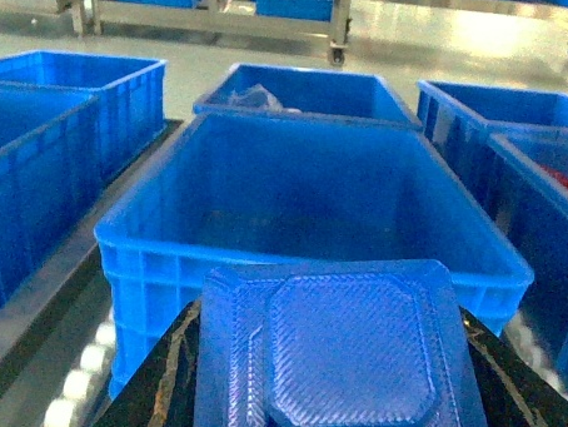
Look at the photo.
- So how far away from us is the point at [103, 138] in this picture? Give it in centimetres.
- 83.7cm
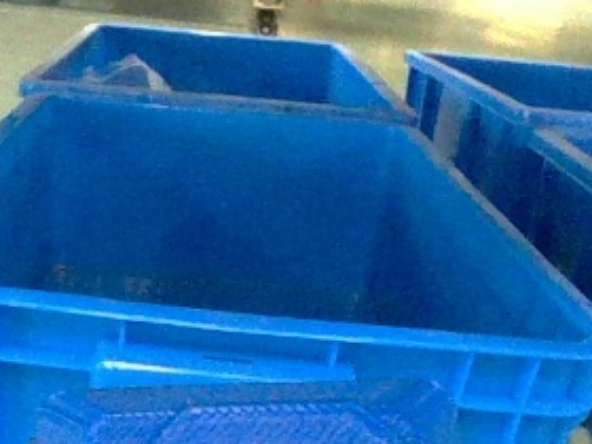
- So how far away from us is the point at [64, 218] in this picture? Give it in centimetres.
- 74.4cm
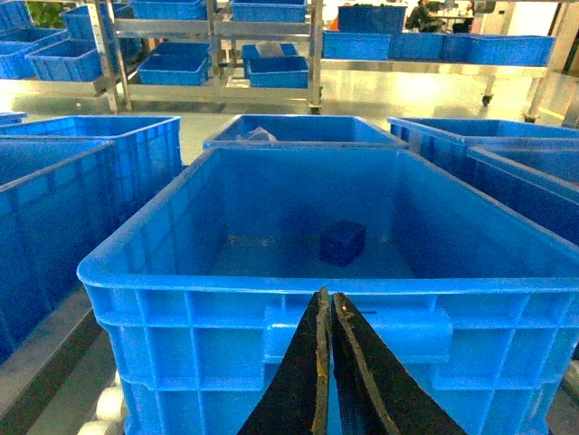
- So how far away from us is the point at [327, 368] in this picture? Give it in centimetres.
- 7.3cm
